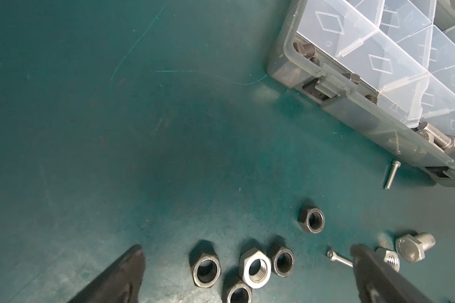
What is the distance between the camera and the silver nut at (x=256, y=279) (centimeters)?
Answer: Maybe 16.9 centimeters.
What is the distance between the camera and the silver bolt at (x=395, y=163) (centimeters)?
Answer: Maybe 25.8 centimeters.
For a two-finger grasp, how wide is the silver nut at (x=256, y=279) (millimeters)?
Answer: Maybe 28 millimeters.
